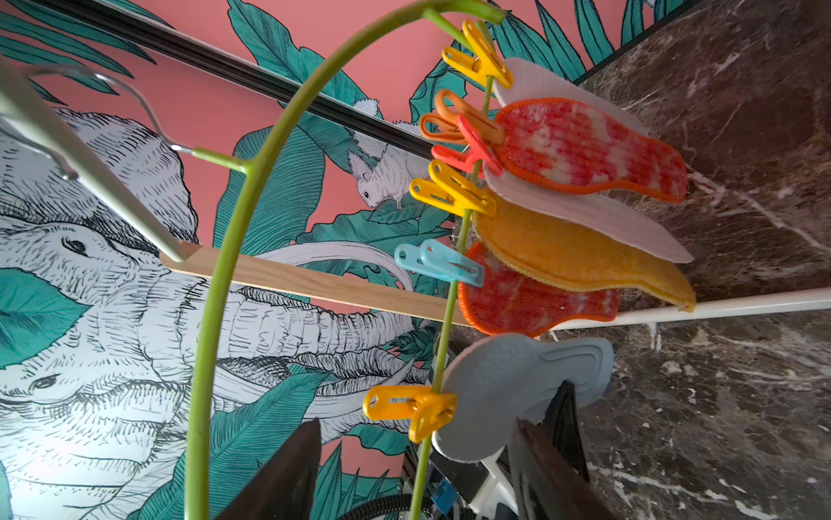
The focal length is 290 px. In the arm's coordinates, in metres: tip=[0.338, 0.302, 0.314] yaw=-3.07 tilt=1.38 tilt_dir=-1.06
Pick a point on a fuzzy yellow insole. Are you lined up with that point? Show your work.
Fuzzy yellow insole: at (569, 257)
Going straight down, the gripper lands at: (821, 472)
Offset right in the image ≈ 0.002 m
Offset up in the image ≈ 0.106 m
Image right, in the arm's axes = (cos(yaw), sin(yaw)) = (cos(-3.07), sin(-3.07)) = (-0.997, -0.072)
Image up, in the arm's axes = (-sin(yaw), cos(yaw)) = (0.072, -0.997)
Move = offset right * image right + offset up * image up = 0.002 * (-0.997, -0.072) + 0.106 * (0.072, -0.997) = (0.006, -0.106) m
New position = tip + move = (0.338, 0.302) + (0.006, -0.106) = (0.344, 0.196) m
Distance to move = sqrt(0.006^2 + (-0.106)^2) = 0.106 m
Lined up (within 0.02 m)? 0.106 >= 0.02, so no
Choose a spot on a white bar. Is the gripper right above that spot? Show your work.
White bar: at (656, 315)
Going straight down, the gripper lands at: (821, 472)
Offset right in the image ≈ -0.033 m
Offset up in the image ≈ 0.119 m
Image right, in the arm's axes = (cos(yaw), sin(yaw)) = (cos(-3.07), sin(-3.07)) = (-0.997, -0.072)
Image up, in the arm's axes = (-sin(yaw), cos(yaw)) = (0.072, -0.997)
Move = offset right * image right + offset up * image up = -0.033 * (-0.997, -0.072) + 0.119 * (0.072, -0.997) = (0.041, -0.116) m
New position = tip + move = (0.338, 0.302) + (0.041, -0.116) = (0.379, 0.186) m
Distance to move = sqrt(0.041^2 + (-0.116)^2) = 0.123 m
Lined up (within 0.02 m)? 0.123 >= 0.02, so no
